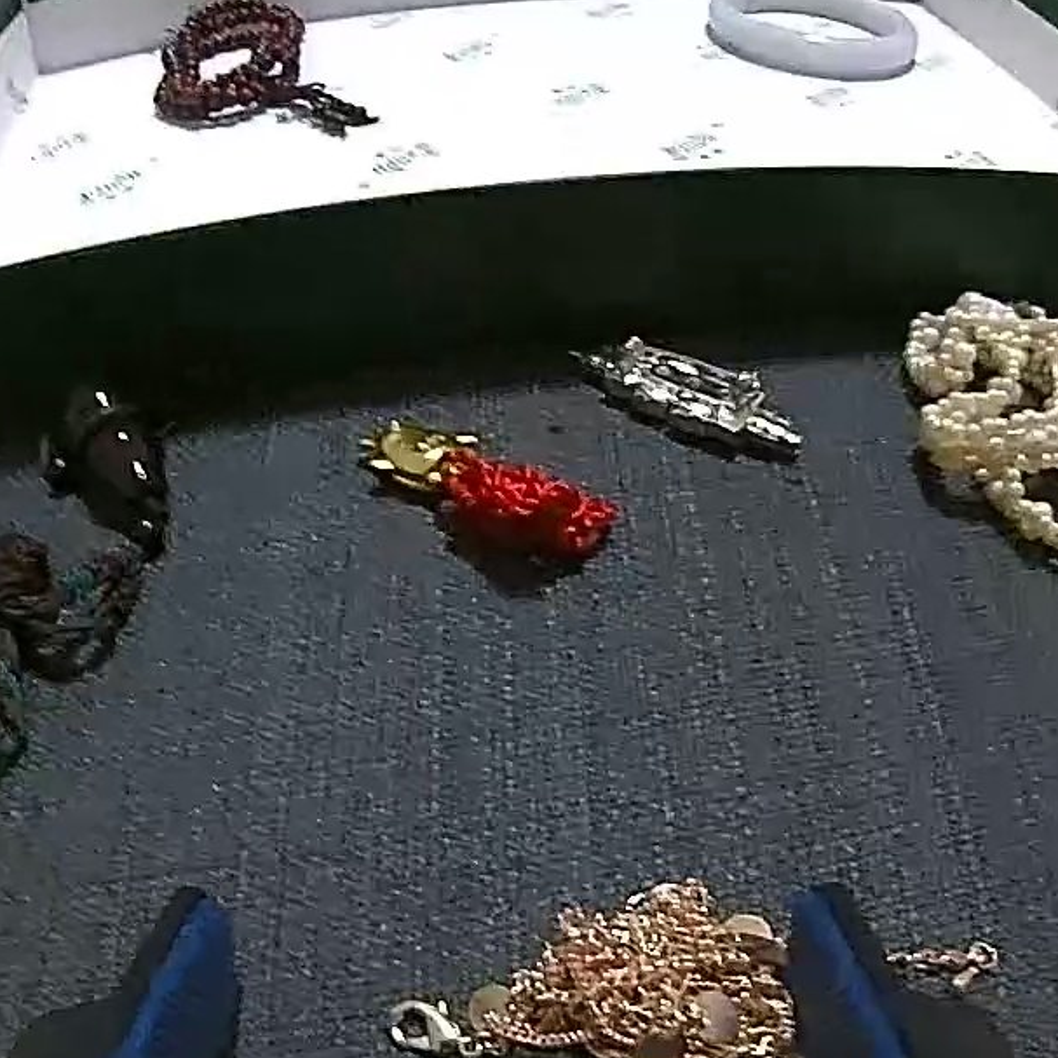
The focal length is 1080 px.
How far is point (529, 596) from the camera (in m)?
0.162
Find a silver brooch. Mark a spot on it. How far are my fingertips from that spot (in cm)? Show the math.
Where the fingertips would meet: pixel (511, 921), depth ≈ 13.1 cm
Silver brooch: pixel (691, 398), depth ≈ 18.2 cm
Ahead = object depth − fingertip depth = 18.2 − 13.1 = 5.1 cm
Right of the fingertips ≈ 3.1 cm
Down from the fingertips ≈ -7.7 cm
Distance = √(ahead² + right² + down²) = √(5.1² + 3.1² + (-7.7)²) = 9.7 cm
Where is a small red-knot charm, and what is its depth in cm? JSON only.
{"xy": [495, 497], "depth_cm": 16.1}
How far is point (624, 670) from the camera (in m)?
0.154
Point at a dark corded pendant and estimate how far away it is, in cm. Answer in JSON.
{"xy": [60, 563], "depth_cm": 17.0}
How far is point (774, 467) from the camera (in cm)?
17.8
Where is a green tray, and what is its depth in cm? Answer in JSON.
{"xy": [546, 284], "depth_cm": 18.7}
